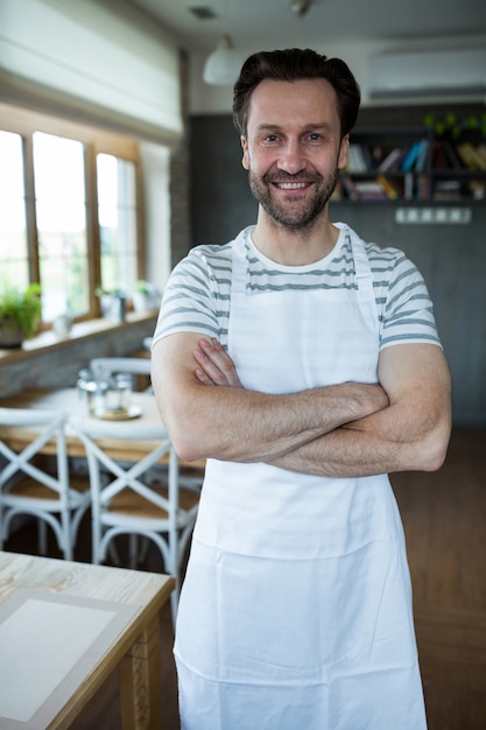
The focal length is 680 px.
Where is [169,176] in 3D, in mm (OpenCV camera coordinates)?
(-589, -1509, 5430)

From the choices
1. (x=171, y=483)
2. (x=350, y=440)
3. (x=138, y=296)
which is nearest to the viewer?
(x=350, y=440)

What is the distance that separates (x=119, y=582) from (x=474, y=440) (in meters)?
4.49

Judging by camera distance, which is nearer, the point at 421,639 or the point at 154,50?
the point at 421,639

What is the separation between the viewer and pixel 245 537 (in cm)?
136

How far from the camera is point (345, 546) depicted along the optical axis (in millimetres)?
1366

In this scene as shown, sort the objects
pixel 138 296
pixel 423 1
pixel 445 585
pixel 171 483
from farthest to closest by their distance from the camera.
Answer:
pixel 138 296, pixel 423 1, pixel 445 585, pixel 171 483

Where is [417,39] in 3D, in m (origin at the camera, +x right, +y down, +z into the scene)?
(1.35, -2.51, 5.22)

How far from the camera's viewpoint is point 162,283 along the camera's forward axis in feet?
18.4

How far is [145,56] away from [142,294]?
66.0 inches

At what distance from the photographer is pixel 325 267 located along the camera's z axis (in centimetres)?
142

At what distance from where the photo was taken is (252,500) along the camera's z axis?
136cm

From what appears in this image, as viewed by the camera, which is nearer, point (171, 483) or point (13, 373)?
point (171, 483)

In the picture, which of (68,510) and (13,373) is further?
(13,373)

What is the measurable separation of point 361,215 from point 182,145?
162 cm

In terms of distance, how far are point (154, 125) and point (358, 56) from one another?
1.81m

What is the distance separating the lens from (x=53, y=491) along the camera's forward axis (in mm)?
3064

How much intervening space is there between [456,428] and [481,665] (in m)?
3.39

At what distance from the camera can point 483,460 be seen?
4.93 m

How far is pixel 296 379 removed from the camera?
4.50ft

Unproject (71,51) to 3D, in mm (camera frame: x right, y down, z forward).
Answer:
(-965, -1762, 3812)

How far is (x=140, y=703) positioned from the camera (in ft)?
4.67

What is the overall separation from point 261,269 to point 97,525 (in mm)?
1770
